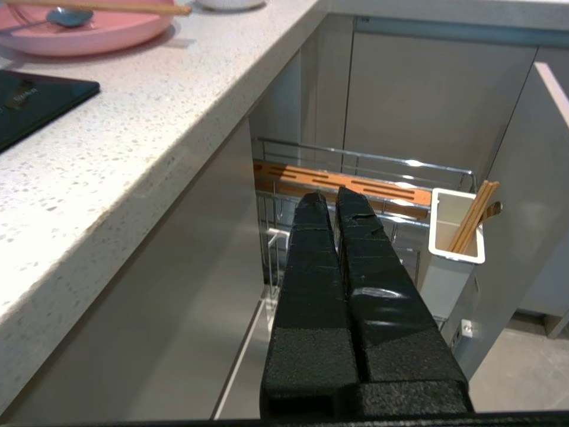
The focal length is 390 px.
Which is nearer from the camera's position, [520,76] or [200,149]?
[200,149]

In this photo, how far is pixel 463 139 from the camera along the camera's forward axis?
75.3 centimetres

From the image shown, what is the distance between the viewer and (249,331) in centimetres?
61.7

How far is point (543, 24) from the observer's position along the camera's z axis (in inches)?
23.25

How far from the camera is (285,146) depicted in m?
0.785

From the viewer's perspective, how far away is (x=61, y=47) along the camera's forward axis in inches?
14.67

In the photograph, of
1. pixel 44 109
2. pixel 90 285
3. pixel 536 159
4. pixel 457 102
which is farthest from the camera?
pixel 457 102

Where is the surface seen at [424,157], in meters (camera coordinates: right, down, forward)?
(0.295, -0.118, 0.802)

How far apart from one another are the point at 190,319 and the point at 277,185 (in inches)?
14.12

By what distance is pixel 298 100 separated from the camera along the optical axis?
0.718m

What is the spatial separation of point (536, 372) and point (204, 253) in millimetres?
946

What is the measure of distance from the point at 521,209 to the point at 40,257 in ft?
1.860

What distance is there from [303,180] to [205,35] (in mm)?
308

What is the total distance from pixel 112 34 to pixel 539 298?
42.12 inches

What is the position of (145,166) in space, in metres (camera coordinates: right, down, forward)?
(-0.084, -0.028, 0.236)

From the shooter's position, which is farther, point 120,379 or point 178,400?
point 178,400

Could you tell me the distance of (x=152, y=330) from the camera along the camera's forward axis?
1.031 feet

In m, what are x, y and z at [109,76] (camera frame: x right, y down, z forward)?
(-0.153, -0.121, 0.344)

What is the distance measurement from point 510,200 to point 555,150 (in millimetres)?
148

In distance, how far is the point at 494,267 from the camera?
0.584 meters

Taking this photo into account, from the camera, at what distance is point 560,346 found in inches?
38.49

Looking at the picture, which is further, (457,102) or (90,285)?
(457,102)

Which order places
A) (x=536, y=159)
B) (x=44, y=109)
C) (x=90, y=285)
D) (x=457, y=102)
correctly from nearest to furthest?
(x=90, y=285) < (x=44, y=109) < (x=536, y=159) < (x=457, y=102)
